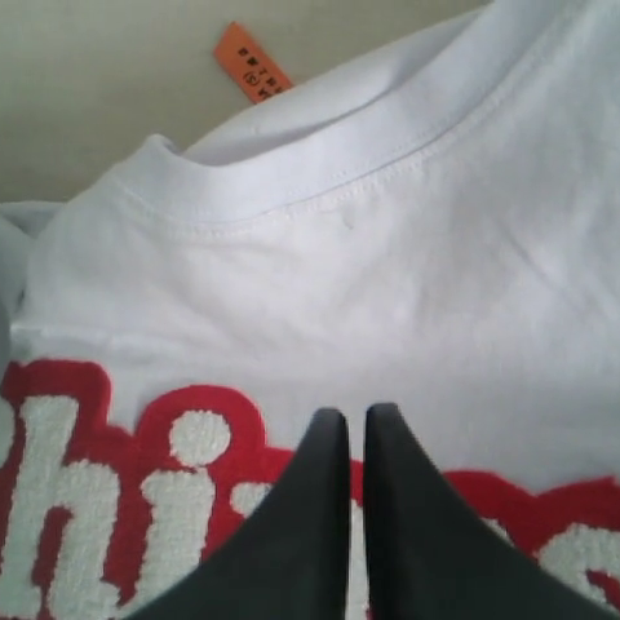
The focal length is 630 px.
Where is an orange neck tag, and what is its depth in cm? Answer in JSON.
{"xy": [249, 60], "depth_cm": 21.6}
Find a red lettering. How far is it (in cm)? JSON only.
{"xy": [93, 516], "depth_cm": 18.0}
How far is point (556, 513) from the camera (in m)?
0.168
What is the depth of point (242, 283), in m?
0.178
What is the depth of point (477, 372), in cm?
18.2
